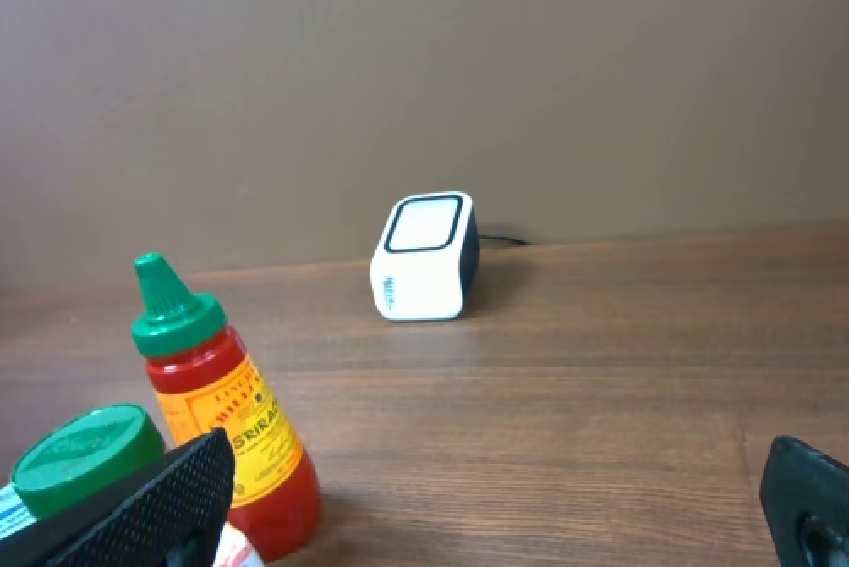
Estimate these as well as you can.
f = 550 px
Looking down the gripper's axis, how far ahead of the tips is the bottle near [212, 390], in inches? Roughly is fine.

approximately 6in

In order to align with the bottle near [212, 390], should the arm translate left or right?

left

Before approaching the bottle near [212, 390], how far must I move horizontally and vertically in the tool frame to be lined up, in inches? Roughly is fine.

left: 5in and down: 4in

